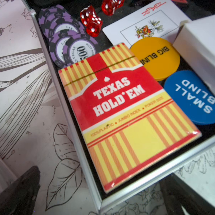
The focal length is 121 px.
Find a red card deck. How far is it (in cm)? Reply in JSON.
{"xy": [121, 115], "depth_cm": 8.0}
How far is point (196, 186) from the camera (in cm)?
9.2
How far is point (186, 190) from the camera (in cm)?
6.5
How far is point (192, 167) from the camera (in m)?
0.10
